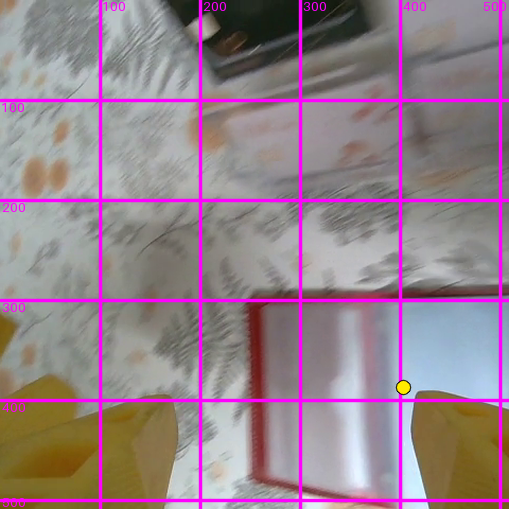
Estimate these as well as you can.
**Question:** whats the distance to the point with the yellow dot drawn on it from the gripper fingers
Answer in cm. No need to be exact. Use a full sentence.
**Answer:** The gap from the gripper tips to the point with the yellow dot drawn on it is around 12 cm.

